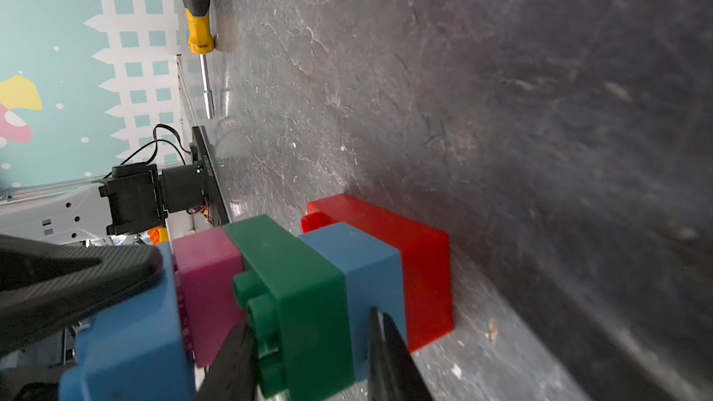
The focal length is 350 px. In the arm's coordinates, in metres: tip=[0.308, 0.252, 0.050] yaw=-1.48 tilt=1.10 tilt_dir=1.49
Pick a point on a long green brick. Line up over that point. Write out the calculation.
Long green brick: at (292, 287)
Spot straight below the gripper: (309, 351)
Error right in the image ≈ 0.000 m
Error up in the image ≈ 0.020 m
Image right, in the arm's axes = (cos(yaw), sin(yaw)) = (cos(-1.48), sin(-1.48)) = (0.091, -0.996)
Image up, in the arm's axes = (-sin(yaw), cos(yaw)) = (0.996, 0.091)
Move = error right * image right + error up * image up = 0.000 * (0.091, -0.996) + 0.020 * (0.996, 0.091) = (0.020, 0.002) m
Goal = tip + move = (0.308, 0.252) + (0.020, 0.002) = (0.328, 0.254) m
Length of the move = sqrt(0.020^2 + 0.002^2) = 0.02010 m
Lined up before the move (within 0.02 m)? 0.02010 >= 0.02, so no
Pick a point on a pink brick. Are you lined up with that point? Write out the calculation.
Pink brick: at (206, 255)
Spot straight below the gripper: (309, 351)
Error right in the image ≈ -0.034 m
Error up in the image ≈ 0.014 m
Image right, in the arm's axes = (cos(yaw), sin(yaw)) = (cos(-1.48), sin(-1.48)) = (0.091, -0.996)
Image up, in the arm's axes = (-sin(yaw), cos(yaw)) = (0.996, 0.091)
Move = error right * image right + error up * image up = -0.034 * (0.091, -0.996) + 0.014 * (0.996, 0.091) = (0.011, 0.035) m
Goal = tip + move = (0.308, 0.252) + (0.011, 0.035) = (0.319, 0.287) m
Length of the move = sqrt(0.011^2 + 0.035^2) = 0.037 m
Lined up (within 0.02 m)? 0.037 >= 0.02, so no
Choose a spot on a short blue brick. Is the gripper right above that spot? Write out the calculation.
Short blue brick: at (368, 261)
Spot straight below the gripper: (309, 351)
Error right in the image ≈ 0.001 m
Error up in the image ≈ 0.022 m
Image right, in the arm's axes = (cos(yaw), sin(yaw)) = (cos(-1.48), sin(-1.48)) = (0.091, -0.996)
Image up, in the arm's axes = (-sin(yaw), cos(yaw)) = (0.996, 0.091)
Move = error right * image right + error up * image up = 0.001 * (0.091, -0.996) + 0.022 * (0.996, 0.091) = (0.022, 0.001) m
Goal = tip + move = (0.308, 0.252) + (0.022, 0.001) = (0.330, 0.253) m
Length of the move = sqrt(0.022^2 + 0.001^2) = 0.022 m
Lined up (within 0.02 m)? 0.022 >= 0.02, so no
